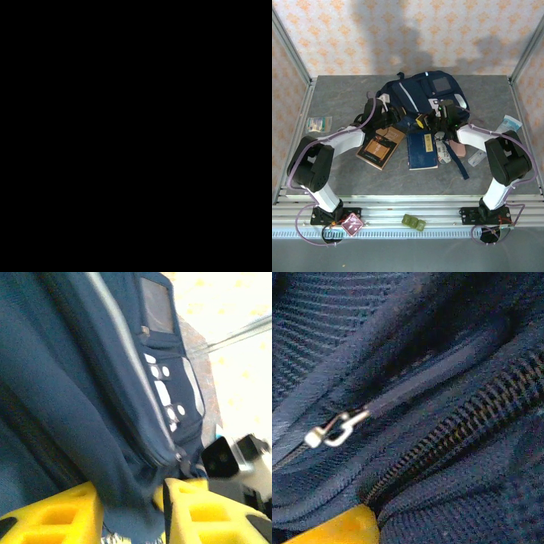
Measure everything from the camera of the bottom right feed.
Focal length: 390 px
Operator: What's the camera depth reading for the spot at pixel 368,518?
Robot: 3.3 inches
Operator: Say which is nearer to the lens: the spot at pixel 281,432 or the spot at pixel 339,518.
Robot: The spot at pixel 339,518
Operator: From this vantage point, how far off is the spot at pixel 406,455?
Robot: 3.5 inches
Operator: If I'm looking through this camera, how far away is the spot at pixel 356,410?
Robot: 3.9 inches
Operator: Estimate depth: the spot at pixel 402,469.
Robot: 3.5 inches
